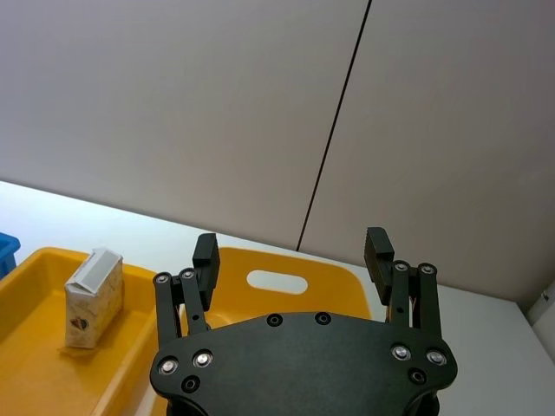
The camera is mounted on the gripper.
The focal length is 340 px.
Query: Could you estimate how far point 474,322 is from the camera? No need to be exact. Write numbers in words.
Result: fifty-six centimetres
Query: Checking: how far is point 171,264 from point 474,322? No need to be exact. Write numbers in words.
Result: fifty-one centimetres
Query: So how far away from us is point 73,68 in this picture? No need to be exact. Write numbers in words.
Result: fifty-one centimetres
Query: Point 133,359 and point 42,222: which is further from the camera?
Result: point 42,222
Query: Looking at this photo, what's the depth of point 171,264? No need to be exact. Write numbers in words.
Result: fifty-four centimetres
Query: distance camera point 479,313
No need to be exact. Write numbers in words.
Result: fifty-nine centimetres
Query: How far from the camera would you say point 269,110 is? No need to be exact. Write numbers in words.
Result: forty-nine centimetres
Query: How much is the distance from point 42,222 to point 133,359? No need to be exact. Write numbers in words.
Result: thirty-seven centimetres
